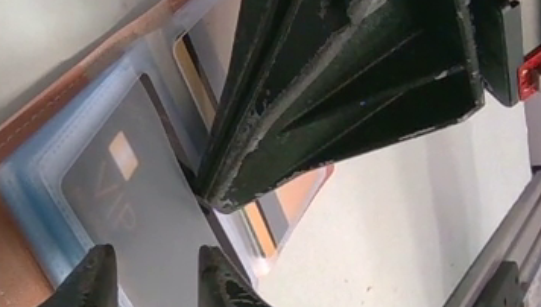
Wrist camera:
- what is distance between the spot at pixel (151, 88) and the spot at pixel (174, 90)
Report lengths in millimetres. Roughly is fine.
- Looks like 11 mm.
- In this picture, how far from the camera is the spot at pixel (178, 205) (millimetres)? Roughly is fine.
- The camera is 185 mm from the spot at pixel (178, 205).
- For the spot at pixel (67, 50) and the spot at pixel (26, 292), whose distance to the camera is larger?
- The spot at pixel (67, 50).
- farther from camera: the spot at pixel (357, 125) or the spot at pixel (540, 202)?
- I'd go with the spot at pixel (540, 202).
